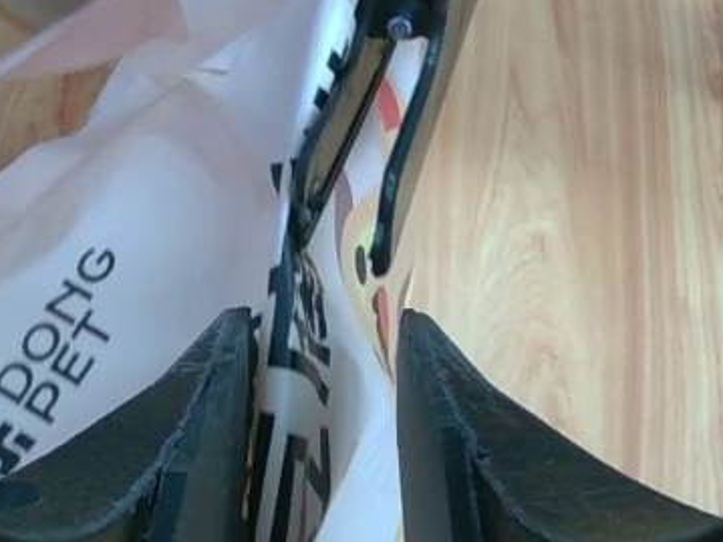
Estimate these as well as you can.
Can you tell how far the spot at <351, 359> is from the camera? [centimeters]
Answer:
About 15.1 cm
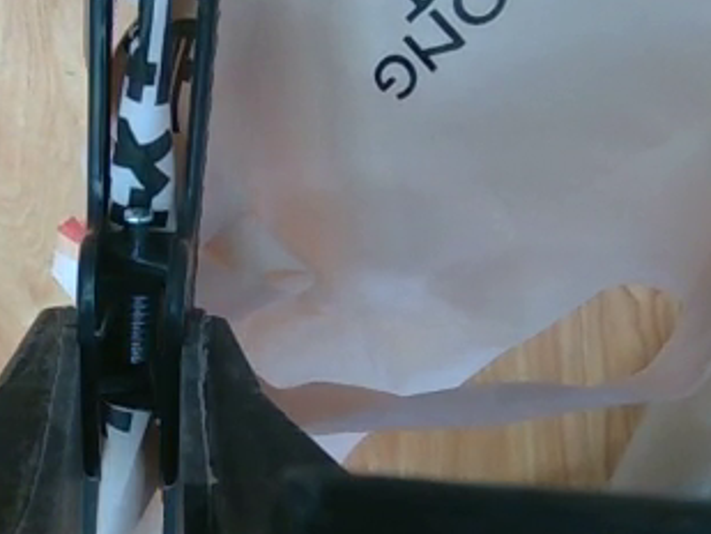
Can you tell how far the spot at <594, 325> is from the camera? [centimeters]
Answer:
About 34.4 cm
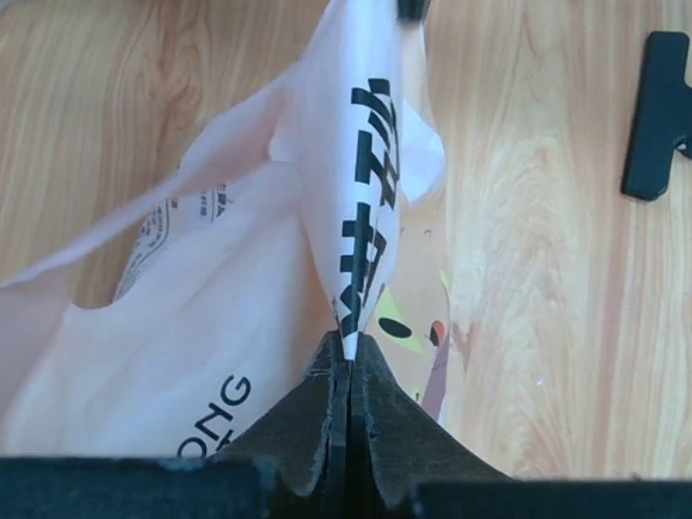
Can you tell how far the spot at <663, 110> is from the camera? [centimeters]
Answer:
About 33.0 cm
